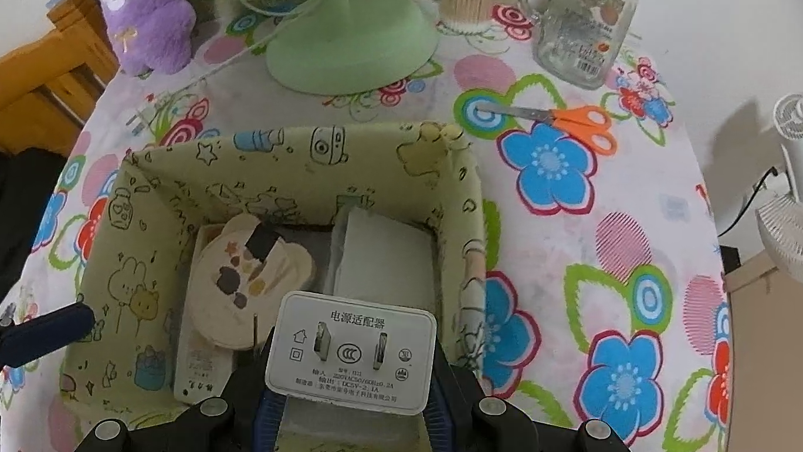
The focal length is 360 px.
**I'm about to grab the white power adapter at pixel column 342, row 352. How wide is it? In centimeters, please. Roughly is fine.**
Edge to edge, the white power adapter at pixel column 342, row 352 spans 3 cm.

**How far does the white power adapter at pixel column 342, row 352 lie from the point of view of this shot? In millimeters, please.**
Seen from the camera, the white power adapter at pixel column 342, row 352 lies at a depth of 85 mm.

